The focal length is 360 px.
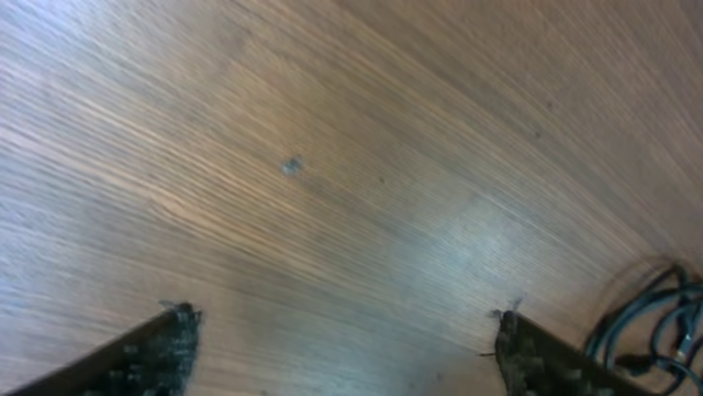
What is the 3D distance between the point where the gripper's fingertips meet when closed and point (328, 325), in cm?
14.5

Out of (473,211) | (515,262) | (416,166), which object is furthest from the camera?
(515,262)

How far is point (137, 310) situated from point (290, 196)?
10.1 centimetres

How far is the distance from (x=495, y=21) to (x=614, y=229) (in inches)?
8.28

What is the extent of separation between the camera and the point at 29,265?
165 mm

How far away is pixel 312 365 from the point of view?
0.237 meters

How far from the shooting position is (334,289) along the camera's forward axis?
0.224 m

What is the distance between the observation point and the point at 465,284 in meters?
0.260

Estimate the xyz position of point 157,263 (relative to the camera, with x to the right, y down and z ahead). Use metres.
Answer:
(-0.101, 0.034, 0.184)

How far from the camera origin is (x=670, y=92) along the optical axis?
27.2 centimetres

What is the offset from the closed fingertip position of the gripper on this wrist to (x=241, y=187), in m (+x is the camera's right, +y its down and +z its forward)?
(-0.058, -0.040, 0.092)

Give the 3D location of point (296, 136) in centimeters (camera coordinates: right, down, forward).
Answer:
(-3.0, -3.3, 18.9)

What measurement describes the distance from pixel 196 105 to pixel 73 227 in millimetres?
82

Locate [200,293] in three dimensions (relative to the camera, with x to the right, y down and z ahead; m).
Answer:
(-0.084, 0.052, 0.197)

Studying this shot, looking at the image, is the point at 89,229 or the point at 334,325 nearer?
the point at 89,229

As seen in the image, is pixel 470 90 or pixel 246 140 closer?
pixel 246 140

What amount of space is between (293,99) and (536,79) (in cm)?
15.8

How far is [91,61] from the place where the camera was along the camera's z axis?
5.94 inches

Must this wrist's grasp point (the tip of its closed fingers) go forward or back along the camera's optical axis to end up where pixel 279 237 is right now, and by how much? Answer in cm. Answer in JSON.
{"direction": "forward", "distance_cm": 10.7}

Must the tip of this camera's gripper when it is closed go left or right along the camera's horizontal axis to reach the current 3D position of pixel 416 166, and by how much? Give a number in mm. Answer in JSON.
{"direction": "right", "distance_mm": 40}

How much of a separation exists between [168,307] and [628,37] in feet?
1.117

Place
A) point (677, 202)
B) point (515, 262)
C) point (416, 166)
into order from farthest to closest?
point (677, 202), point (515, 262), point (416, 166)

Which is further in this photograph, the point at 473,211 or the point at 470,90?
the point at 473,211

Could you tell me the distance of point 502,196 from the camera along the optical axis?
9.73 inches

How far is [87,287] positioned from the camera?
177 millimetres

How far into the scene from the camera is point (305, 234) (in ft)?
0.680

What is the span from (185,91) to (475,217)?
19.1 centimetres
